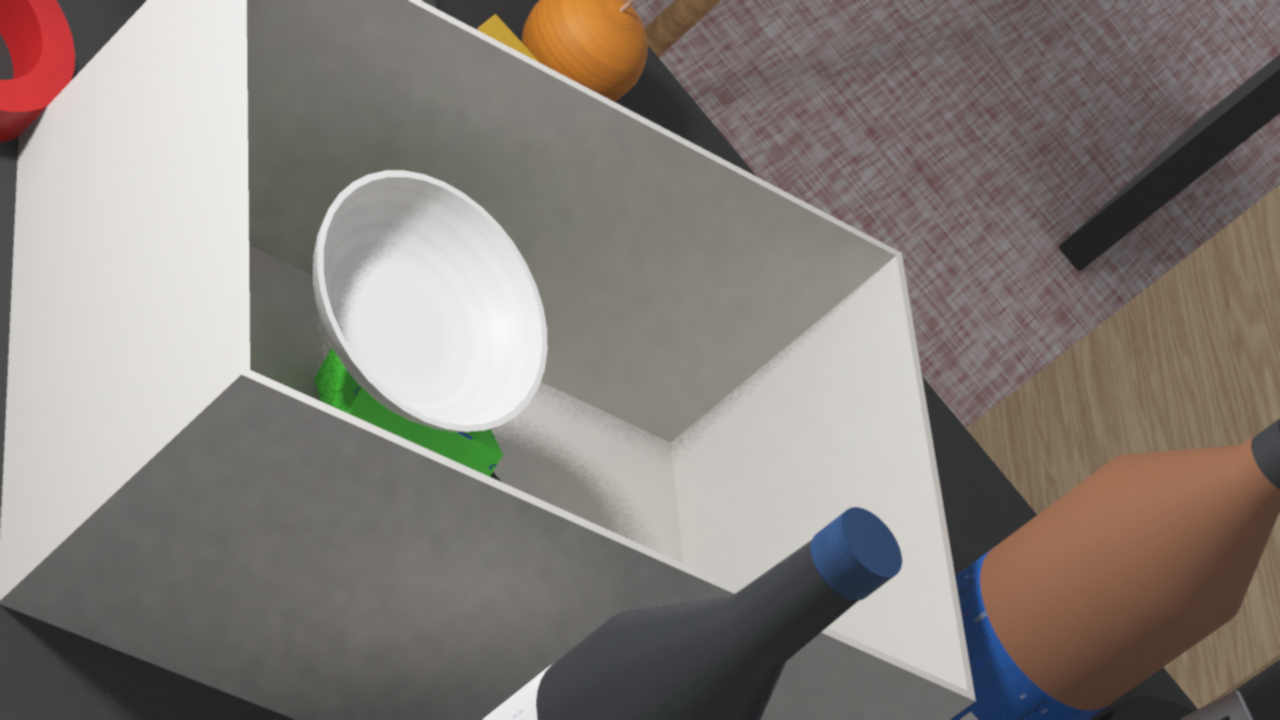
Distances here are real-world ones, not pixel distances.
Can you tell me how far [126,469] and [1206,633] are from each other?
19.55 inches

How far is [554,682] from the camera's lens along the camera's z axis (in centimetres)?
142.1

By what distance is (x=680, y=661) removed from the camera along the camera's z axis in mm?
1386

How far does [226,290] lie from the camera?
56.07 inches

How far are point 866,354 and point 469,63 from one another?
24.6 cm

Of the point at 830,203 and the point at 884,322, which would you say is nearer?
the point at 884,322

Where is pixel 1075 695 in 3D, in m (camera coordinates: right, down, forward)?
(0.194, 0.150, 1.652)

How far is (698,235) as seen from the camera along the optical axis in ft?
5.668

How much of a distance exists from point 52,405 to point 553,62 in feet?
1.574

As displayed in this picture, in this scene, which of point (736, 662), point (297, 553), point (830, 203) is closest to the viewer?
point (736, 662)

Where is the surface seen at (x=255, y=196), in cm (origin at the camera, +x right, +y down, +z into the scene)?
(-17.5, -7.4, 168.5)

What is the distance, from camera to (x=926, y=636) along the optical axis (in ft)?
5.319

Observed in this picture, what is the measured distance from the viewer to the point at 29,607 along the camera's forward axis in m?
1.485

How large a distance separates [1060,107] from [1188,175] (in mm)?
305

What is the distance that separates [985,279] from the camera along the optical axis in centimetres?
369.0

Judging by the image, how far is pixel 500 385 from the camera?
5.360 ft

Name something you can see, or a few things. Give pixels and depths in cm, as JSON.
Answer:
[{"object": "bowl", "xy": [429, 303], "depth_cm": 164.4}]

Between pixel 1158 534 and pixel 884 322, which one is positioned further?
pixel 884 322
